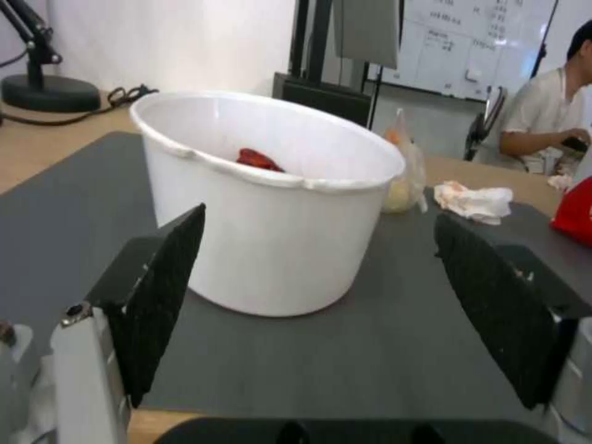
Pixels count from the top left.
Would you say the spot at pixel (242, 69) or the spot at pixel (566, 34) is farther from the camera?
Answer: The spot at pixel (566, 34).
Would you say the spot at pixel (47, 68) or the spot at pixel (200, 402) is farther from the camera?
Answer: The spot at pixel (47, 68).
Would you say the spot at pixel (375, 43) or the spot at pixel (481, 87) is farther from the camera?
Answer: The spot at pixel (481, 87).
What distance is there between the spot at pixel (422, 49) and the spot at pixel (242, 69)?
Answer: 8.0 feet.
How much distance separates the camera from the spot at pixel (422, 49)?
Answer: 8.7 feet.
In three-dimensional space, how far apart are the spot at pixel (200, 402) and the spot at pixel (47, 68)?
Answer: 2.6 feet.
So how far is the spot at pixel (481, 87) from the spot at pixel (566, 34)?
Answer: 2.6 feet.
